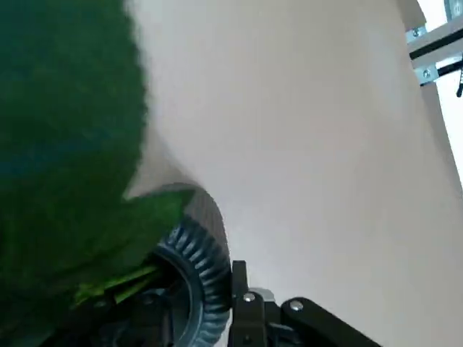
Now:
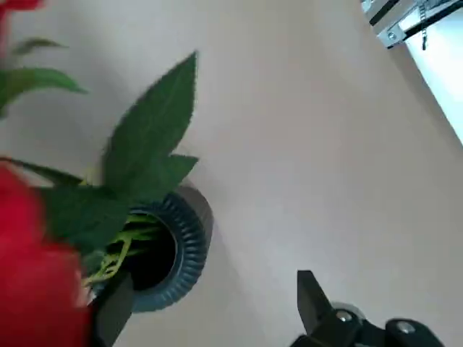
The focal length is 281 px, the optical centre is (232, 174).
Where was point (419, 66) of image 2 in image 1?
[443, 113]
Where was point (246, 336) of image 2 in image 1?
out of view
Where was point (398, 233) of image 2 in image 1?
[395, 274]
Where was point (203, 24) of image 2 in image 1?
[243, 11]
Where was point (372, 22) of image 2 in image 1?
[412, 55]
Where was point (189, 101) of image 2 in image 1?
moved
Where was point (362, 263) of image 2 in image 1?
[357, 300]
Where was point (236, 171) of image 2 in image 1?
[251, 188]
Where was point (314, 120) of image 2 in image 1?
[340, 146]
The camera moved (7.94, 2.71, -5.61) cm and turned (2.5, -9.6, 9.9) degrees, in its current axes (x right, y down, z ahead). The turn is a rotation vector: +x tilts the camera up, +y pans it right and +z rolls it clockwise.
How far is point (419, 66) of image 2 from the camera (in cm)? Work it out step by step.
Same point in image 1: (443, 113)
Lens distortion: small
With the camera's turn undone = (443, 113) rotated by (-2.5, 9.6, -9.9) degrees = (509, 73)
Parallax in x = 509 - 419 = 90 px
Pixels from centre = 509 - 232 = 277 px
Depth = (focal length * move right - pixels from centre * move ahead) / parallax = (281 * 7.94 - 277 * (-5.61)) / 90 = (2231.14 - (-1553.97)) / 90 = 3785.11 / 90 = 42.1 cm
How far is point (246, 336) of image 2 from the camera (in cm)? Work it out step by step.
Same point in image 1: out of view, so can't triangulate
Depth ≈ 38.8 cm
